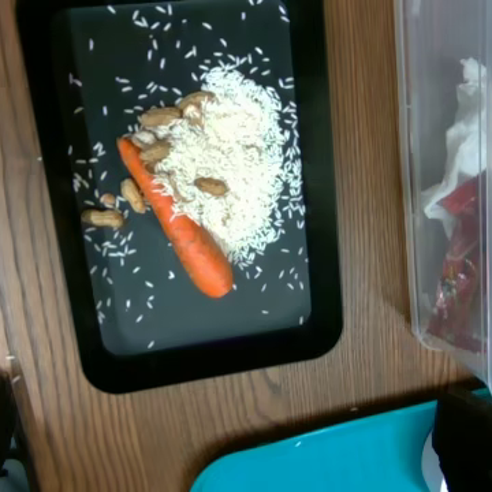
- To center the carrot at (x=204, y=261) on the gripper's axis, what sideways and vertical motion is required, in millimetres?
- Left: 15 mm, then down: 74 mm
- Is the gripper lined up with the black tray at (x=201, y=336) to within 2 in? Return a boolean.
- False
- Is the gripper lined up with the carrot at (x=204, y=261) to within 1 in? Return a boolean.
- False
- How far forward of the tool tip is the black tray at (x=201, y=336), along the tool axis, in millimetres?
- 209 mm
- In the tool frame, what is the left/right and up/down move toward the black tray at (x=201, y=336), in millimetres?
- Left: 19 mm, then down: 142 mm
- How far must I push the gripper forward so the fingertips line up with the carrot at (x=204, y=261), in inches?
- 8.0 in
